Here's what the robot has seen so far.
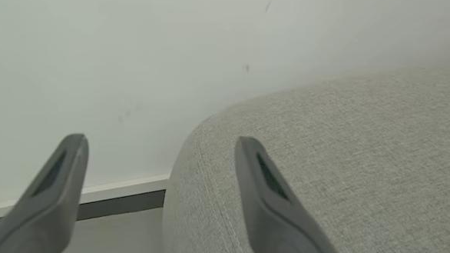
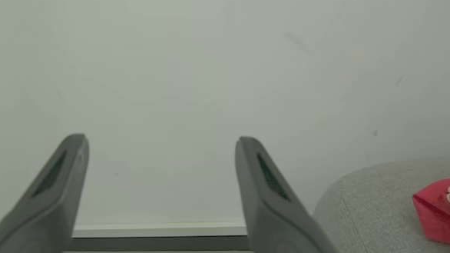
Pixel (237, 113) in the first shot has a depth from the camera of 13.1 inches.
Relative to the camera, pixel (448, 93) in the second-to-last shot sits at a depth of 11.8 inches.
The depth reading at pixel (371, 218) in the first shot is 8.3 inches.
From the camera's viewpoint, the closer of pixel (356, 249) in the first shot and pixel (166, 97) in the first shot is pixel (356, 249) in the first shot.
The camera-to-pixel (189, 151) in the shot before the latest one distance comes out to 13.0 inches.
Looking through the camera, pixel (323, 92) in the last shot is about 25.8 inches away.
